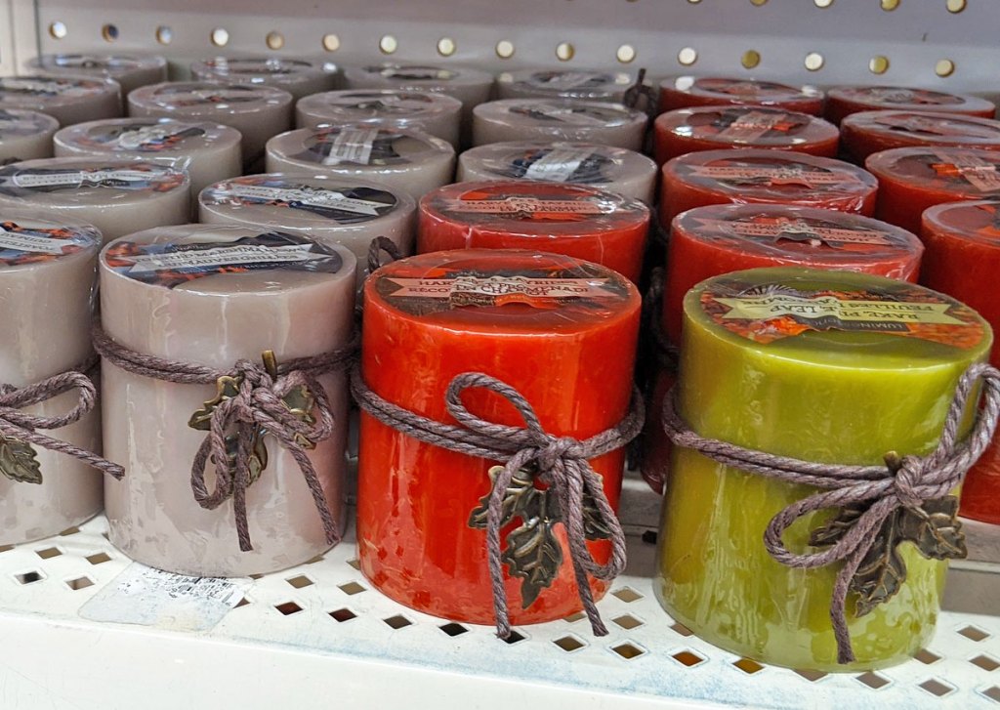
Q: What distance separates the circular candle top at (837,318) from the camera? [mm] No need to be exact. Return JSON.
A: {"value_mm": 439}
Q: Between the green pillar candle at (813,412) and the circular candle top at (837,318), what's the distance? [mm] No need to be exact. Return JSON.
A: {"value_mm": 33}
Q: Work out how far the candle label sticker at (839,312) is from the camera's viewpoint. [mm] No need to be exact. Return JSON.
A: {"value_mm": 443}
Q: Work out how far the candle label sticker at (839,312) is from the taupe pillar candle at (217,330). [mm] No need to be exact. Return JSON.
A: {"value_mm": 162}
Q: Based on this photo, what's the distance between the spot at (572,477) and the red pillar candle at (514,352)? [mm] No need to be exact. Return JSON.
A: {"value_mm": 34}
Q: Checking: how far is the spot at (376,216) from the spot at (423,539)? [mm] No need to be exact. Return JSON.
A: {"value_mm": 116}
